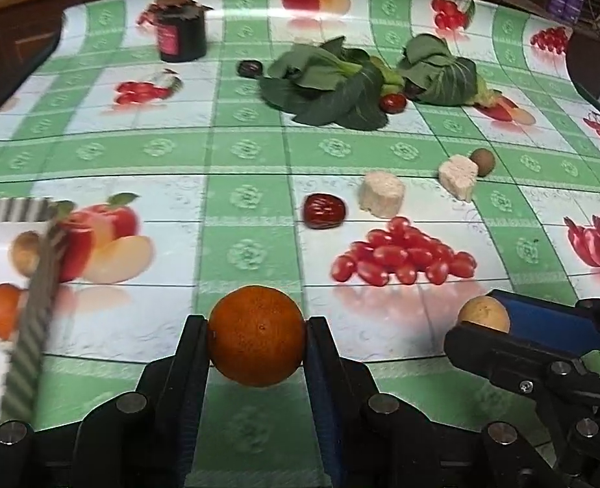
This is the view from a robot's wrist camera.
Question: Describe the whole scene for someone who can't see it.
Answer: A black gripper holds an orange fruit above a table covered with a green and white checked cloth printed with fruit. Leafy greens, wrinkled dark red fruits, pale chunks and small round brown items are spread across the table, with a dark jar at the back. Part of a striped-edged tray shows on the left, and another black gripper on the right holds a small tan round item.

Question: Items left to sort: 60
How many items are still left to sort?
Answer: There are 60 items left to sort.

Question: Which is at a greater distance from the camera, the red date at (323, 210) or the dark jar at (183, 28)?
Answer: The dark jar

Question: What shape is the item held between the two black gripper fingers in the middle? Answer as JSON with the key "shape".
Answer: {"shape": "round"}

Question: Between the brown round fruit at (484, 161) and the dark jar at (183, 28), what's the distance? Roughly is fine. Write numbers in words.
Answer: Thirty-two centimetres

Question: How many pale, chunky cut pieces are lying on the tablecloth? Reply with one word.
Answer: Two

